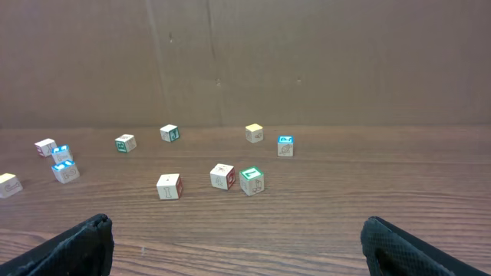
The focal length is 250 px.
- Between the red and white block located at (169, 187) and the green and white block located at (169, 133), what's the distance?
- 22.2 centimeters.
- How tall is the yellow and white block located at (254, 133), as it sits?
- 3.3 centimeters.
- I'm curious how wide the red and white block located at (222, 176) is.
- 4.1 centimeters.
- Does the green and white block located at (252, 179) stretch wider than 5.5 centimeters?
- Nope.
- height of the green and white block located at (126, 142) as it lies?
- 3.1 centimeters.
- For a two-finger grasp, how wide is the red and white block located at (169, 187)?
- 3.9 centimeters.
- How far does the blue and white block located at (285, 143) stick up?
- 3.2 centimeters.
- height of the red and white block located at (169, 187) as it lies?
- 3.1 centimeters.
